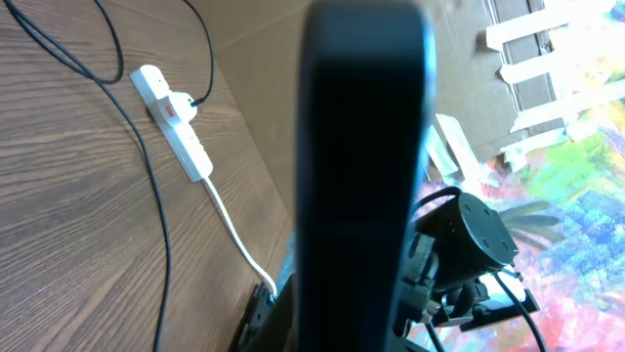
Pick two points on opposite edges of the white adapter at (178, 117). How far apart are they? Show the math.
True span ≈ 20.3 cm
Edge pixels: (147, 65), (210, 171)
Span in the image = √((210 − 147)² + (171 − 65)²) = 123 px
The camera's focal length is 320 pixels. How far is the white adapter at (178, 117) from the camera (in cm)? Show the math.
Distance = focal length × true span / span in the image = 320 × 20.3 / 123 = 52.8 cm
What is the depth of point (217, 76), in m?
0.869
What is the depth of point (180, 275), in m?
0.442
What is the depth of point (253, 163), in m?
0.888
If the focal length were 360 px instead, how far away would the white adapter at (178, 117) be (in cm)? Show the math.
Distance = focal length × true span / span in the image = 360 × 20.3 / 123 = 59.4 cm
